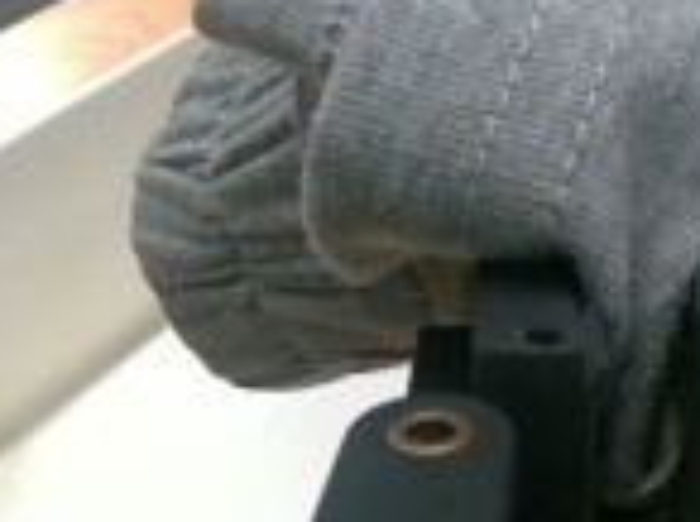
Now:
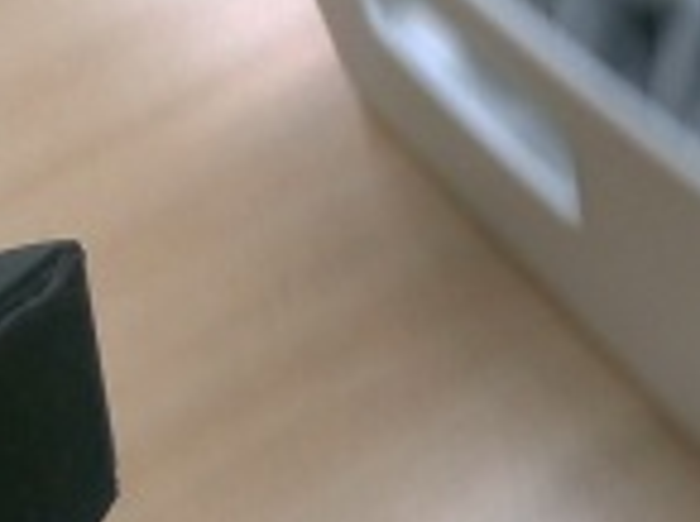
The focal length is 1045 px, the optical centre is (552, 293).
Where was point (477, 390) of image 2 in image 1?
out of view
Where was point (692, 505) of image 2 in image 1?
out of view
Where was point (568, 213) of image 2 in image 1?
out of view
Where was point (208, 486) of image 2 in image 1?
out of view
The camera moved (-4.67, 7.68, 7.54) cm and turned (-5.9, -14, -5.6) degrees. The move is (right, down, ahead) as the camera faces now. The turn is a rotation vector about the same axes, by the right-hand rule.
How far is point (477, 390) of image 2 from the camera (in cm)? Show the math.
Match in image 1: out of view, so can't triangulate
Depth by eye ≈ 22.8 cm
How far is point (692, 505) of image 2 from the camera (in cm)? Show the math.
Match in image 1: out of view, so can't triangulate
Depth by eye ≈ 21.0 cm
